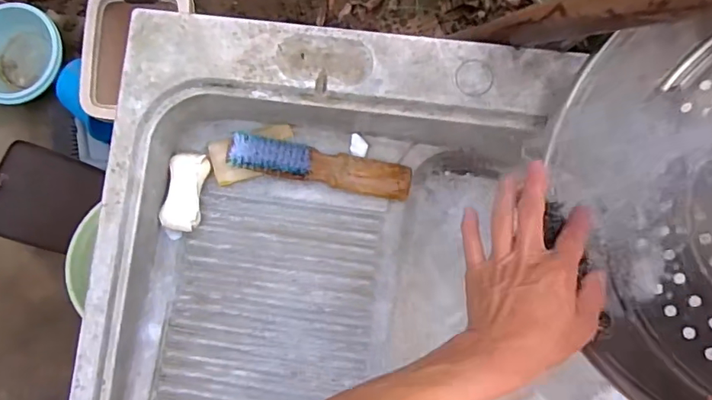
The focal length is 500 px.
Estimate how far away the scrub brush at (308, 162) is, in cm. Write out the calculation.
Opposite edges: (229, 146), (411, 185)
Physical span parallel to the image plane ≈ 21.4 cm
Apparent span = √((411 - 229)² + (185 - 146)²) = 186 px
Depth = focal length × physical span / apparent span = 500 × 21.4 / 186 = 57.5 cm
